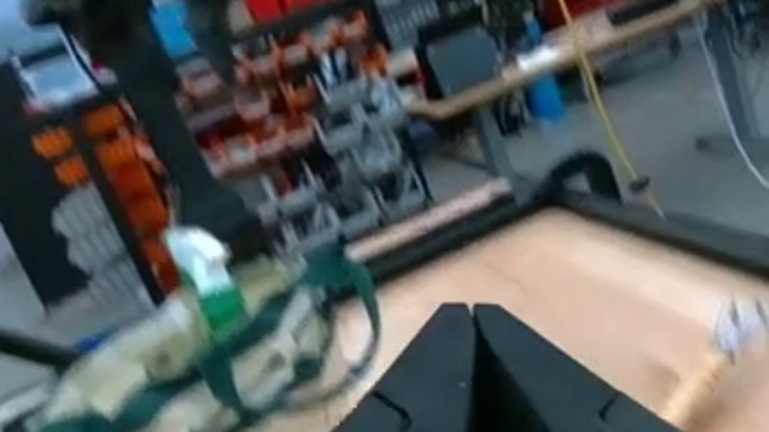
How much lateral travel brings the tool tip in line with the wooden tool handle located at <697, 384>, in inches? Format: JSON Positive means right.
Answer: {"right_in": 6.5}
how far forward along the gripper's axis is the wooden tool handle located at <697, 384> relative to the finger tips
Answer in inches. Format: JSON
Answer: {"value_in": 10.0}
